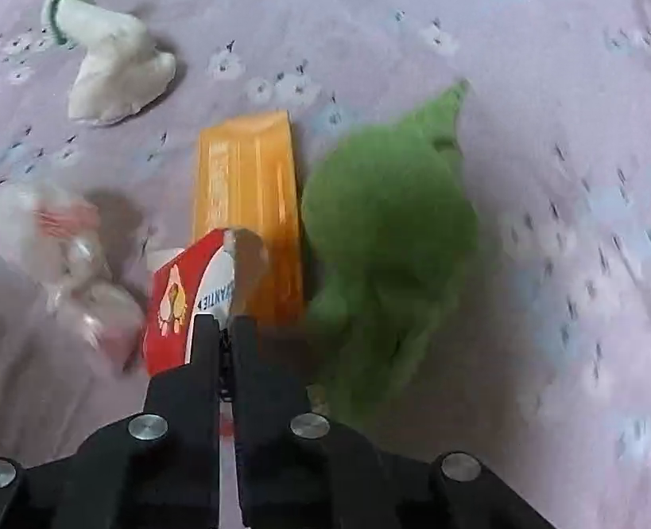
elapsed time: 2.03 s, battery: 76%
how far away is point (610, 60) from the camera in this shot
Around 9.9 inches

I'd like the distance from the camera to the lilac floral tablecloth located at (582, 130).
Around 9.3 inches

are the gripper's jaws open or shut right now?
they look closed, or very nearly so, with just a thin gap between them.

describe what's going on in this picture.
a black gripper reaches in from the bottom over a pale purple cloth printed with small flowers. in front of it are a red and white packet, an orange ridged object and a fuzzy green thing that looks like a soft toy. off to the left there's something wrapped in clear plastic and a whitish object near the top corner.

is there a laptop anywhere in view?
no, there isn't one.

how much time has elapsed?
2.03 s have elapsed.

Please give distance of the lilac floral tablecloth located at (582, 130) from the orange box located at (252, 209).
Around 7.2 inches

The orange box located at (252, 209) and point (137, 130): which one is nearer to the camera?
The orange box located at (252, 209)

